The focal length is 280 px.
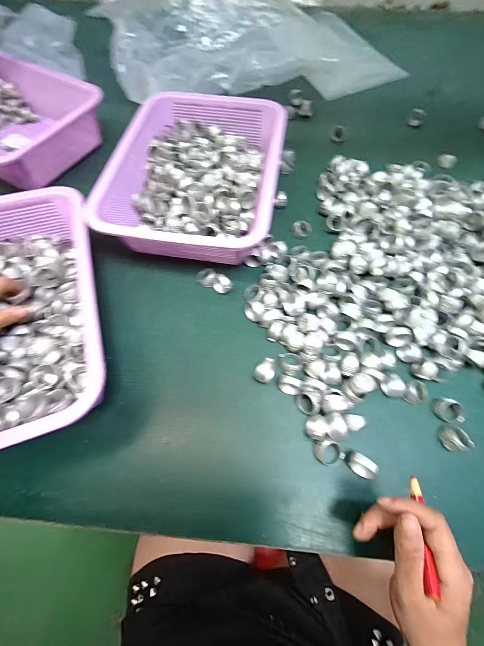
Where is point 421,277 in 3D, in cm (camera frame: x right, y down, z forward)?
(23.4, -5.9, 36.2)

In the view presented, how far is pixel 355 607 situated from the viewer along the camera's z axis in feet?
1.058

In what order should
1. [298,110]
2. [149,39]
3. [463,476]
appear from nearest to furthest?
[463,476]
[298,110]
[149,39]

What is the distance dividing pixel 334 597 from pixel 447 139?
0.751 meters

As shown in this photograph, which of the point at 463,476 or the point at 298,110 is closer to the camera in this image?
the point at 463,476

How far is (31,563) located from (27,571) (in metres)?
0.018

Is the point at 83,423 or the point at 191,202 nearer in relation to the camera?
the point at 83,423

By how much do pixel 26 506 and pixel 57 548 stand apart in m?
0.911

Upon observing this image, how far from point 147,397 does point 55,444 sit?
0.100 metres

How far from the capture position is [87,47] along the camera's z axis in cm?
64.2

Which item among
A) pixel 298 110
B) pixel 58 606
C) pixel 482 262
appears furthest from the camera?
pixel 58 606

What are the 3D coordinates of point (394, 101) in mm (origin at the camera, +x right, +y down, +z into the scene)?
(318, -461, 576)

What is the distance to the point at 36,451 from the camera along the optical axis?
0.286 m

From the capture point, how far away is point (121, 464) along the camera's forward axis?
0.285 meters

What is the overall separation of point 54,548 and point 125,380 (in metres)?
0.986

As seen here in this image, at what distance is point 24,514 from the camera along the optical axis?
0.269 metres

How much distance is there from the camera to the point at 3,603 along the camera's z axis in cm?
79.1

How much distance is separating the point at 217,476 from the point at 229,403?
74 millimetres

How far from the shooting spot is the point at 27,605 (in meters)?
0.806

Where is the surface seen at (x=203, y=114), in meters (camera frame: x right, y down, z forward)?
(-0.065, -0.353, 0.468)

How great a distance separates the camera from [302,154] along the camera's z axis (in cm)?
54.1

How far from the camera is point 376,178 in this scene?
16.84 inches

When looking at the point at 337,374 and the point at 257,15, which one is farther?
the point at 257,15
